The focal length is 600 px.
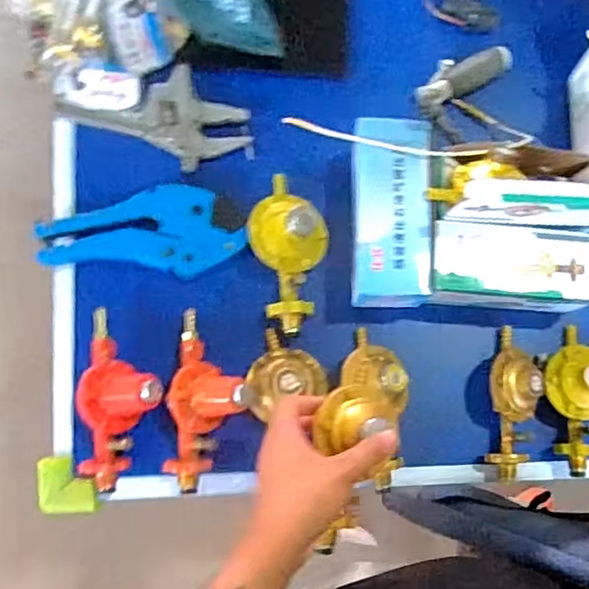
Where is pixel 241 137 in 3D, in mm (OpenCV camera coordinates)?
(-51, -168, 715)

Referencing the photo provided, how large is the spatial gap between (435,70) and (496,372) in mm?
357

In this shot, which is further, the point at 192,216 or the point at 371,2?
the point at 371,2

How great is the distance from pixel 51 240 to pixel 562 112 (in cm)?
60.1

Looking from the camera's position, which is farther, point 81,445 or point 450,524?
point 450,524

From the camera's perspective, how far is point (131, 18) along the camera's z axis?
2.245ft

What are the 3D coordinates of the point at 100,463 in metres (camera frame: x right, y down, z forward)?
(-0.187, 0.171, 0.613)

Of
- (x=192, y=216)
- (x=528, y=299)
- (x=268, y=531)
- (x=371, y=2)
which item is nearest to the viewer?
(x=268, y=531)

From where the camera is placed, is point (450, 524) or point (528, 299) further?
point (450, 524)

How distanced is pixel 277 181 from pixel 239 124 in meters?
0.077

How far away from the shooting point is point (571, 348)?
25.40 inches

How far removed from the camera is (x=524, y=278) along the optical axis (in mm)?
627

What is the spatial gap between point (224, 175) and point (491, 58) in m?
0.336

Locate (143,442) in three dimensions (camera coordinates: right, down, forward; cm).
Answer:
(-15.3, 15.8, 64.1)

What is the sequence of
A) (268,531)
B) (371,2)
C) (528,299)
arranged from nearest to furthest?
(268,531) < (528,299) < (371,2)

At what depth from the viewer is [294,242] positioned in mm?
639

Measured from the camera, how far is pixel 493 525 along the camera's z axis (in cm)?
66.1

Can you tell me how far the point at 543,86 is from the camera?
725 mm

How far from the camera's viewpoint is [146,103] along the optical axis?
2.362 feet

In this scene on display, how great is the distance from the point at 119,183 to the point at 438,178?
0.341 metres

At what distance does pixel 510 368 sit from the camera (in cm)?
61.3

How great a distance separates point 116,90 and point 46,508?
444 mm

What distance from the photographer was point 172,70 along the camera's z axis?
723 mm
